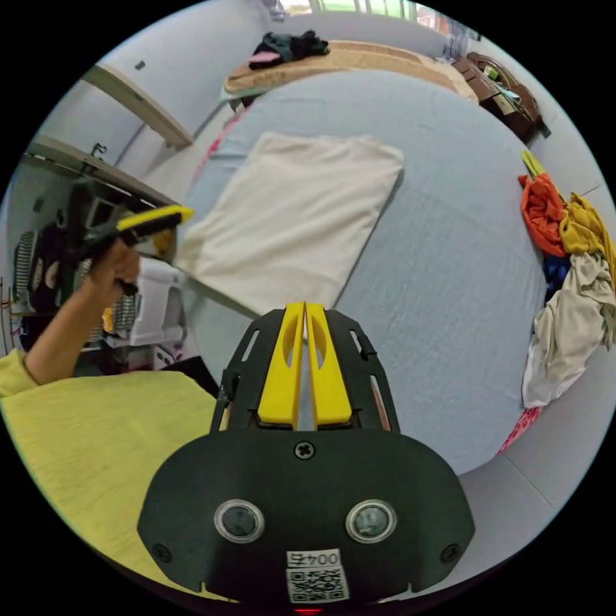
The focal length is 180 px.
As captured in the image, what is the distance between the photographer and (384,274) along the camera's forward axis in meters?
0.34

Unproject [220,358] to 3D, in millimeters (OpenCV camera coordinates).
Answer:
(-212, 120, 398)

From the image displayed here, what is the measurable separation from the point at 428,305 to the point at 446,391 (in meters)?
0.20

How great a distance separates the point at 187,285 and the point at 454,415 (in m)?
0.75

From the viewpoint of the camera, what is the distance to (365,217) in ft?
1.13

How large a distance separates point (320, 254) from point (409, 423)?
0.43m

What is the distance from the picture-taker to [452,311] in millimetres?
309

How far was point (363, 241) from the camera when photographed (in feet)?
1.12

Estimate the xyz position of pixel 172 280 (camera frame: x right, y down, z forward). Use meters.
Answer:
(-1.134, -0.242, 1.268)

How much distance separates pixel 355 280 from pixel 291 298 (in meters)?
0.13

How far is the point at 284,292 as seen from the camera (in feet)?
1.19

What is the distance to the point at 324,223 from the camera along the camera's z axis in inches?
13.99

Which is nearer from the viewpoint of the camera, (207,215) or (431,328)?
(431,328)

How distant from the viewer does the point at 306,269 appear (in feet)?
1.17

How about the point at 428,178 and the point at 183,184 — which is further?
the point at 183,184

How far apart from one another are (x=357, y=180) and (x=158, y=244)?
2.14 meters

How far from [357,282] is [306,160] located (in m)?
0.33

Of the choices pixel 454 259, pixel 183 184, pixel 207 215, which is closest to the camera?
pixel 454 259

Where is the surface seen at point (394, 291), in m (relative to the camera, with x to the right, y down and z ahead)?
(0.171, -0.033, 0.333)

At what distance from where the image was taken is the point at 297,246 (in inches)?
14.20

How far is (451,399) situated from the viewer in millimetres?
302

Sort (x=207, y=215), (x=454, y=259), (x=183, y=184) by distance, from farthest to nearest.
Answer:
1. (x=183, y=184)
2. (x=207, y=215)
3. (x=454, y=259)
